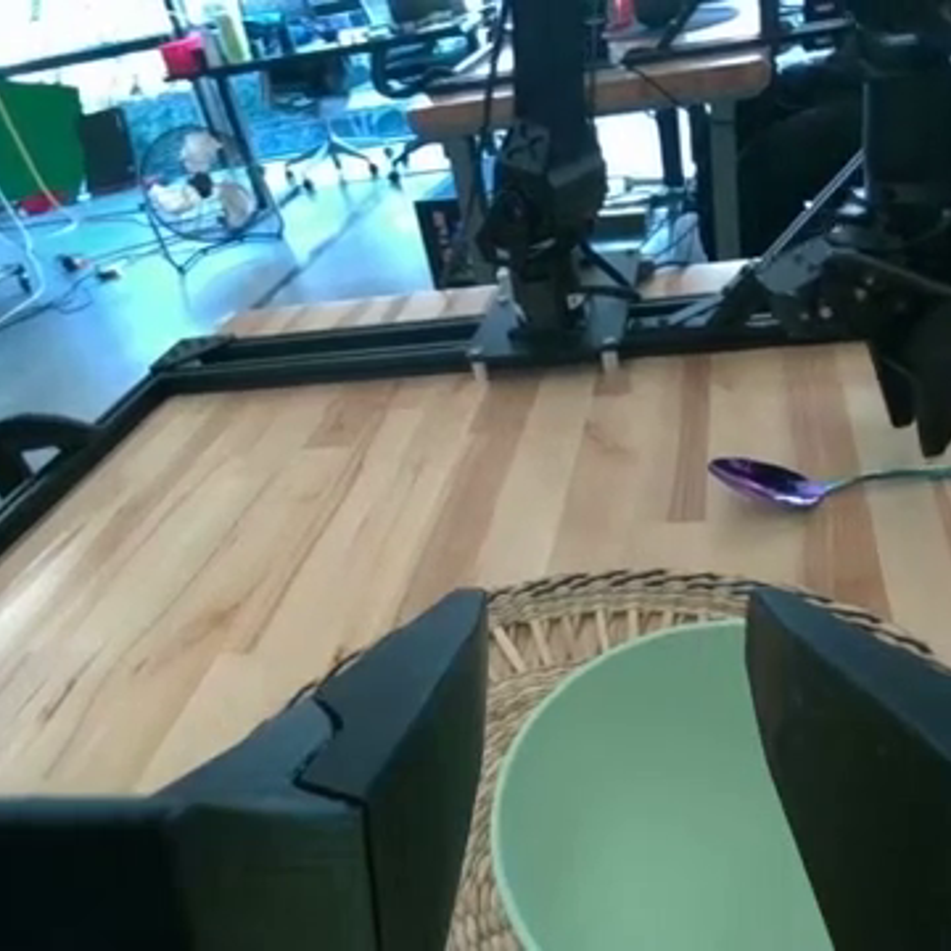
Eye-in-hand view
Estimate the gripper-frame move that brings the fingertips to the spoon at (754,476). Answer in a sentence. The TCP reaches the spoon at (754,476) after a tool-frame translation of 0.117 m right, 0.120 m down and 0.400 m forward.
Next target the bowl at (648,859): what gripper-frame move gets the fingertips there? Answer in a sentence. That's 0.028 m right, 0.189 m down and 0.159 m forward.
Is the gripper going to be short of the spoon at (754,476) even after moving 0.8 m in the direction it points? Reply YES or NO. NO.
